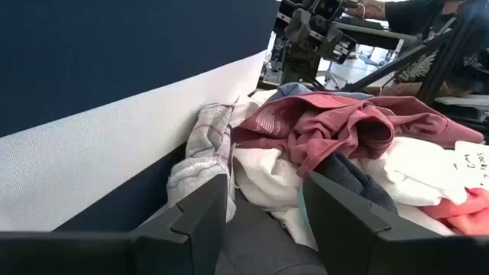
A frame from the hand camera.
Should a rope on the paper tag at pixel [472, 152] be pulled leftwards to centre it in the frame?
Yes.
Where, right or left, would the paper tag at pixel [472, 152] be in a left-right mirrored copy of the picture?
Left.
